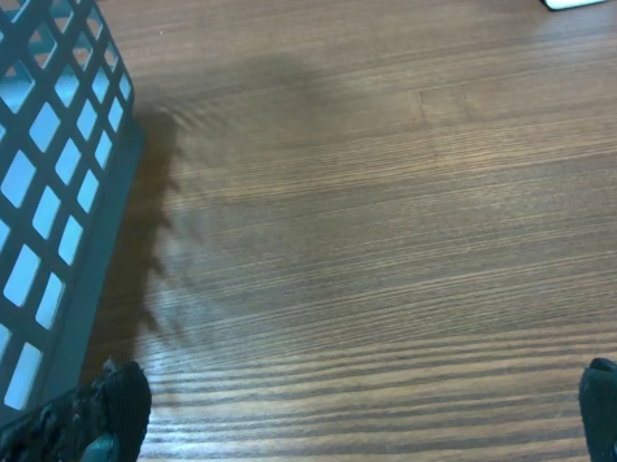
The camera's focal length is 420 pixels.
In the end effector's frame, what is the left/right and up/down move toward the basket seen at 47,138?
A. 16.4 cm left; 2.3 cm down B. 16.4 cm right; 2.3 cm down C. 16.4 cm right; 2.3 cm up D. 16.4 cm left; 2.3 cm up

D

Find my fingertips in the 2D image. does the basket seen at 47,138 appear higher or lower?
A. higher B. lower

A

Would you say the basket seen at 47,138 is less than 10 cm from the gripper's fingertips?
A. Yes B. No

B

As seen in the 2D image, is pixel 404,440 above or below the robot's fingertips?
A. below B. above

A

